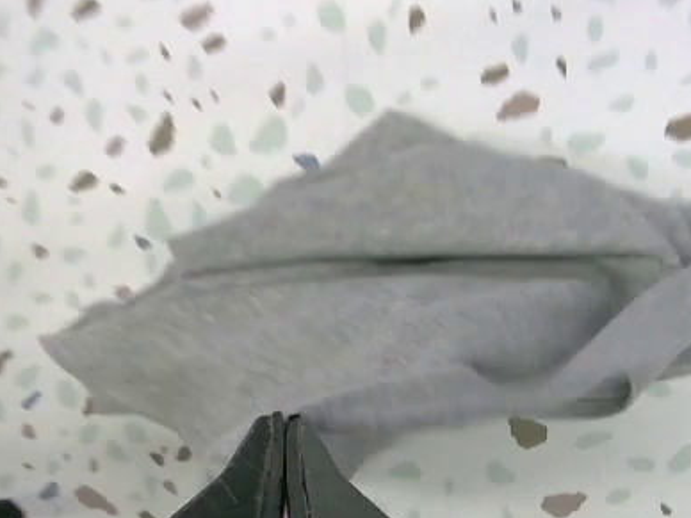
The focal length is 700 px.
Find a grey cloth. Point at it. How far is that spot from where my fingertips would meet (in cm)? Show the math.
Where the fingertips would meet: at (285, 435), depth: about 14.9 cm
Grey cloth: at (438, 278), depth: about 33.3 cm
Ahead = object depth - fingertip depth = 33.3 - 14.9 = 18.4 cm
Right of the fingertips: about 7.1 cm
Down from the fingertips: about -5.2 cm
Straight-line distance = sqrt(ahead^2 + right^2 + down^2) = sqrt(18.4^2 + 7.1^2 + (-5.2)^2) = 20.4 cm
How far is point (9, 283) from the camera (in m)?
0.444
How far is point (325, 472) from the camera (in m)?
0.111
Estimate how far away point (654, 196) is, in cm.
32.7
